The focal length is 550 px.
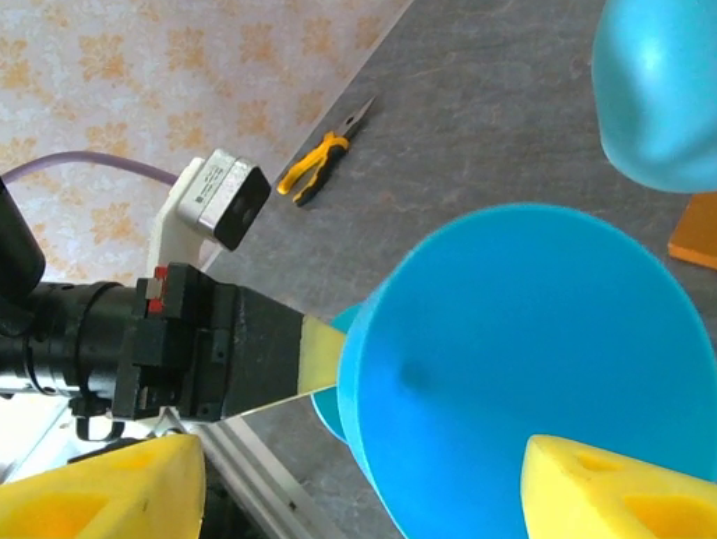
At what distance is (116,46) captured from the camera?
22.69 inches

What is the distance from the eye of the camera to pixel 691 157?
0.224 meters

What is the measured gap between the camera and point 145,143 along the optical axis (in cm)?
64.1

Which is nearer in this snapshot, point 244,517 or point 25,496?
point 25,496

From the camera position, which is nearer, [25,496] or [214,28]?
[25,496]

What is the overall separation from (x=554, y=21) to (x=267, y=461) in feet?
1.763

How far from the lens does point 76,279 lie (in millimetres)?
653

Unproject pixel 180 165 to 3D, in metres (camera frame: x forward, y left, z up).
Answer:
(0.681, 0.222, 0.130)

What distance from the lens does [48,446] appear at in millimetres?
677

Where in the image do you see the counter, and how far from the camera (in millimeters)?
(511, 108), 551 millimeters

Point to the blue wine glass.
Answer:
(532, 373)

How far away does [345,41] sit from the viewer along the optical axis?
76.5 cm

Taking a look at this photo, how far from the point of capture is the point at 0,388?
10.36 inches

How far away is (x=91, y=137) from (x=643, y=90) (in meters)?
0.568

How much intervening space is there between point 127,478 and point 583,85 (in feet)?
1.802

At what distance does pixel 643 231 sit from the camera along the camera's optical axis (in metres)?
0.429

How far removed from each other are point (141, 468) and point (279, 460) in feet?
1.484

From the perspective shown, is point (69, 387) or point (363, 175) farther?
point (363, 175)

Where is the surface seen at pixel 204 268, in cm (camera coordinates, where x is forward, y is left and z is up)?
(69.1, 19.5, 0.1)
